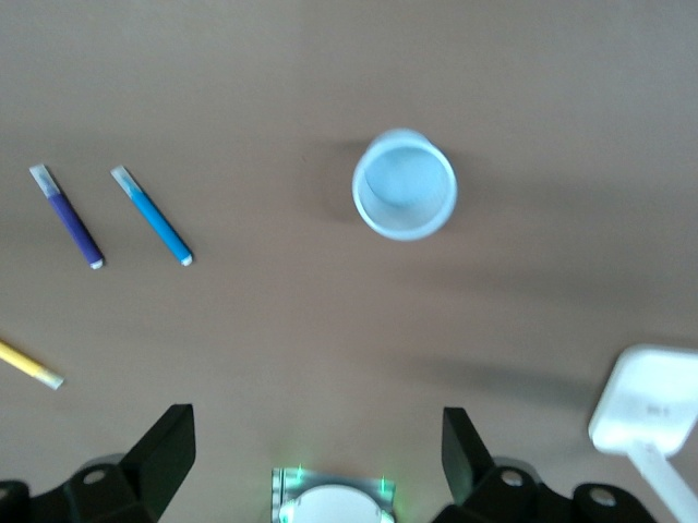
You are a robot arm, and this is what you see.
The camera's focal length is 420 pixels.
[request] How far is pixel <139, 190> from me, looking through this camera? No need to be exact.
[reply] About 0.49 metres
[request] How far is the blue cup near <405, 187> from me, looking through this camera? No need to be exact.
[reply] About 0.46 metres
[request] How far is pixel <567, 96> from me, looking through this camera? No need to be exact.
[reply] About 0.42 metres
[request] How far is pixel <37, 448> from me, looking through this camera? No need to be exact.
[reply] About 0.68 metres
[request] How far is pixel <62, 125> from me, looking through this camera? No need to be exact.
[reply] About 0.47 metres
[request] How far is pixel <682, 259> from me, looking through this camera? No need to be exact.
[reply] About 0.48 metres
